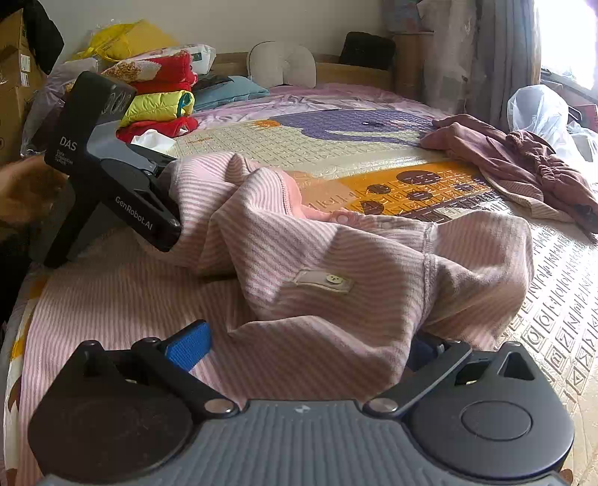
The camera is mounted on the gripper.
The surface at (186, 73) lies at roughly nineteen inches from the camera.
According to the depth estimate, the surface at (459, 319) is five inches from the camera.
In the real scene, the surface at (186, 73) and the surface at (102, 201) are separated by twenty inches, point to point.
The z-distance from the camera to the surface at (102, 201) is six inches.
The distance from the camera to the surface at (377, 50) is fifty-five inches.
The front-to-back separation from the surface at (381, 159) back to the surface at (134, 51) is fourteen inches.
